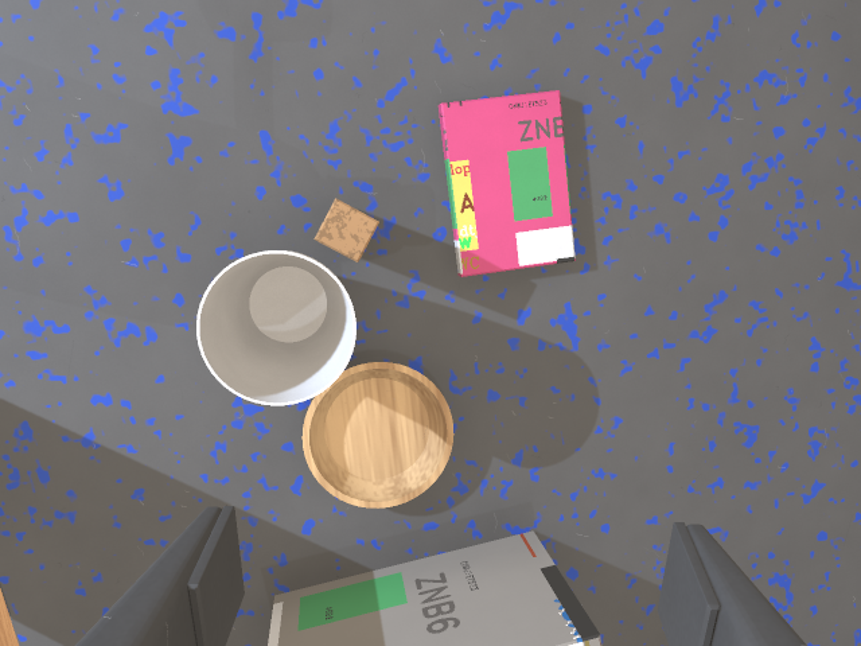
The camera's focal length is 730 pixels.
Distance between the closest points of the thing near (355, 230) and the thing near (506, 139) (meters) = 0.04
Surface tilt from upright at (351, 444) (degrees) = 90
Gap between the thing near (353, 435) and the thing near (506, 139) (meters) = 0.05
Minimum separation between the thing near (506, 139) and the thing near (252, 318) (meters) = 0.06
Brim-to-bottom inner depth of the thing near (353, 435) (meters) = 0.01
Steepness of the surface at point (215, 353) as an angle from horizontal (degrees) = 86
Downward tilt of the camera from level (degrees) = 78
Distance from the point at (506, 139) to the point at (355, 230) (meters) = 0.09
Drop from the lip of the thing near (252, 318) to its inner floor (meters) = 0.07
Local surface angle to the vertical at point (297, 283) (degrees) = 90
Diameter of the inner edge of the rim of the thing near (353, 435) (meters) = 0.06
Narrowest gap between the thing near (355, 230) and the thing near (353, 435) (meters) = 0.05
